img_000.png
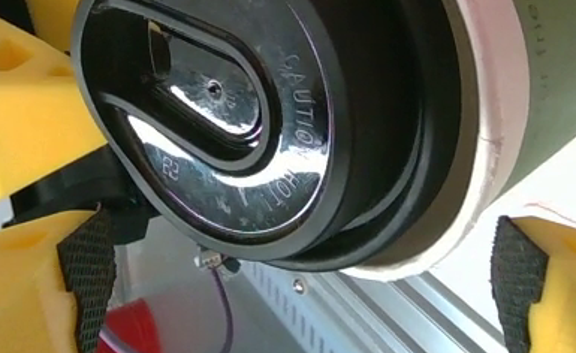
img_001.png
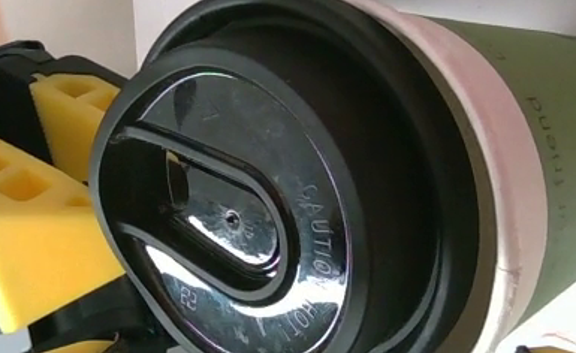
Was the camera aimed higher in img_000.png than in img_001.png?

no

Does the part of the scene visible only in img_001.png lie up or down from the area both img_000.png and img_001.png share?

up

